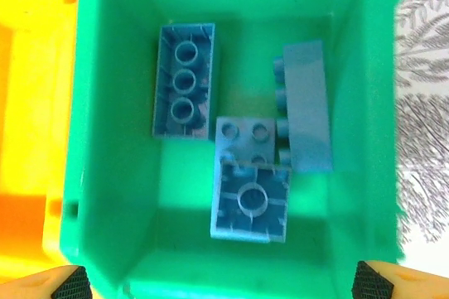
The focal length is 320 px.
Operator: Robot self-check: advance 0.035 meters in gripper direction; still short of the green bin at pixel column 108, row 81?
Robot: yes
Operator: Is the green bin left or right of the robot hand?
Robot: left
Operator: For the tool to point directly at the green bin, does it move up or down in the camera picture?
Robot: up
